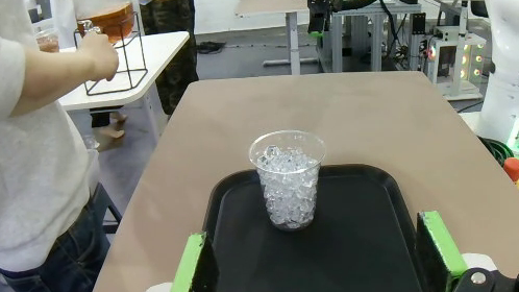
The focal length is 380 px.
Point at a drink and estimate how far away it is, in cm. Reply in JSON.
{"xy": [115, 20], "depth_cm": 77.5}
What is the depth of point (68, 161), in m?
0.492
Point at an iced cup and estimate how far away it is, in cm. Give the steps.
Location: (286, 157)
Edges: (287, 130), (287, 229)
Size in the image = 229 - 130 = 99 px
Real size ≈ 12.6 cm
Distance = focal length · real size / size in the image = 380 · 12.6 / 99 = 48.4 cm
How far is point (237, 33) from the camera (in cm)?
421.8
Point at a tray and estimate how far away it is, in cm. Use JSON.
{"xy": [330, 286], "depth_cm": 39.3}
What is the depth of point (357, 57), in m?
3.045
